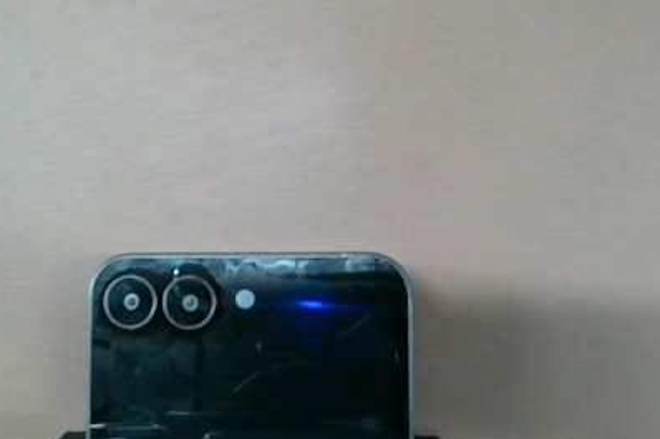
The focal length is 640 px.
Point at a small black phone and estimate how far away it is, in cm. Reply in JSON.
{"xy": [249, 433], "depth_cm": 14.3}
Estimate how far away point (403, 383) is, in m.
0.142
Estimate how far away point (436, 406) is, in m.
0.167
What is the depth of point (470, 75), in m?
0.166
